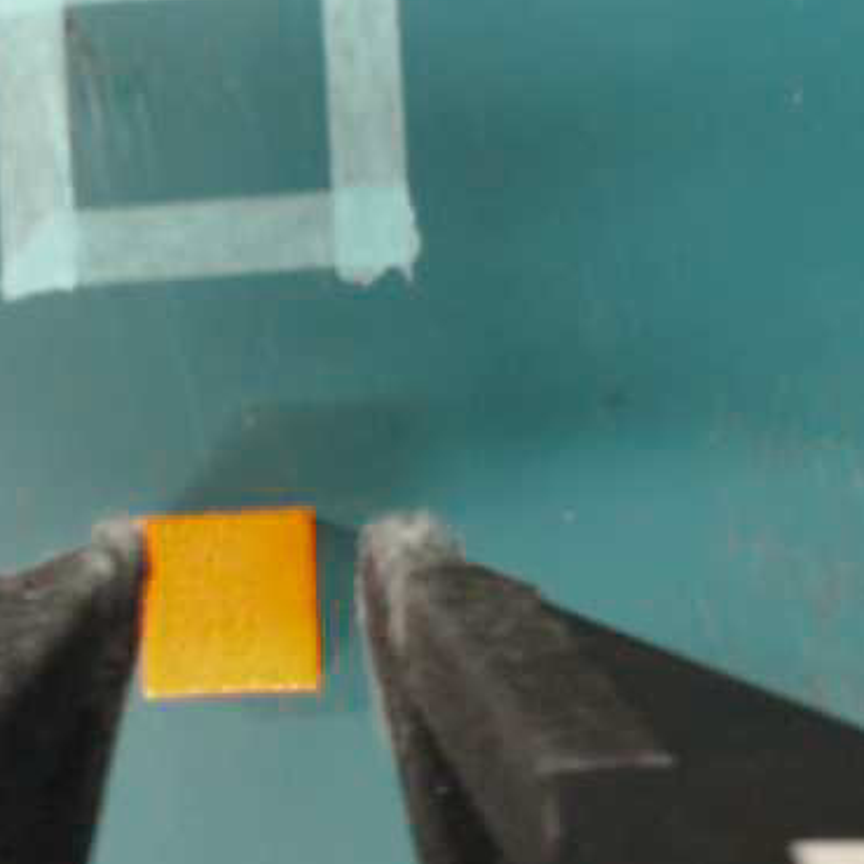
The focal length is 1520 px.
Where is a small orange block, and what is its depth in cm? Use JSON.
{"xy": [230, 600], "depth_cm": 20.8}
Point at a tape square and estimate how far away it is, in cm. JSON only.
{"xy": [207, 115], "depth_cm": 24.4}
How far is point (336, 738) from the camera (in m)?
0.236
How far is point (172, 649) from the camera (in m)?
0.208
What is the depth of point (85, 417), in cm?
24.0
